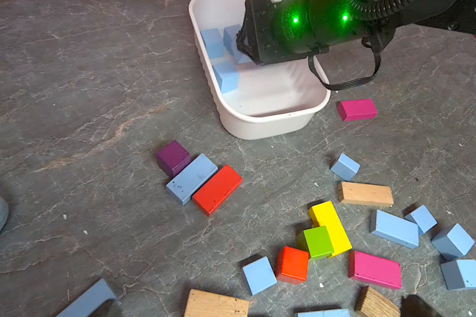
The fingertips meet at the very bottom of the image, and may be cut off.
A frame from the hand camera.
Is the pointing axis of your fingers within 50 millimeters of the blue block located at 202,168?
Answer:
No.
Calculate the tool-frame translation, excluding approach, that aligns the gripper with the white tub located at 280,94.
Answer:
Right by 30 millimeters and down by 43 millimeters.
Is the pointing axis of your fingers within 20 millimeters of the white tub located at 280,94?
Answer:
No.
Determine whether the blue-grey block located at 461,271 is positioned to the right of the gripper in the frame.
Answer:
Yes.
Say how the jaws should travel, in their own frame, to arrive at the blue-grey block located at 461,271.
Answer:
Right by 246 millimeters, down by 191 millimeters and forward by 184 millimeters.
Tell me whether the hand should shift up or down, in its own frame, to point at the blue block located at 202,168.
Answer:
Down.
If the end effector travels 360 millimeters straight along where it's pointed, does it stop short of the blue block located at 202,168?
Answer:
No.
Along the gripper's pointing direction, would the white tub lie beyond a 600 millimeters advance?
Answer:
No.
